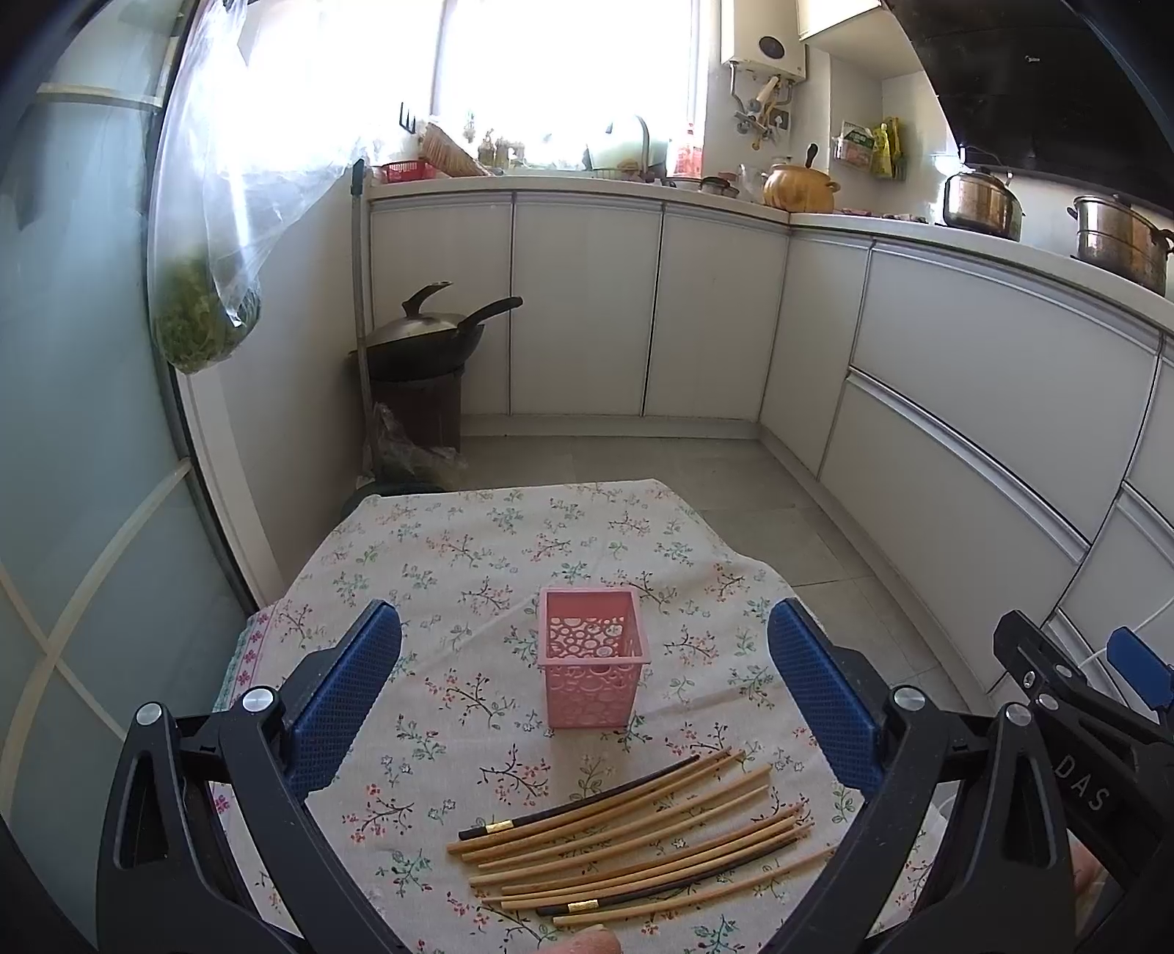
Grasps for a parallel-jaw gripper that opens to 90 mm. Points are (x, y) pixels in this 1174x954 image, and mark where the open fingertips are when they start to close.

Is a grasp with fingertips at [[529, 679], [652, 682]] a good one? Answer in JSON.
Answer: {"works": true}

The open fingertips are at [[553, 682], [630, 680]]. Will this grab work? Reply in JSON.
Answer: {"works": false, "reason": "too_narrow"}

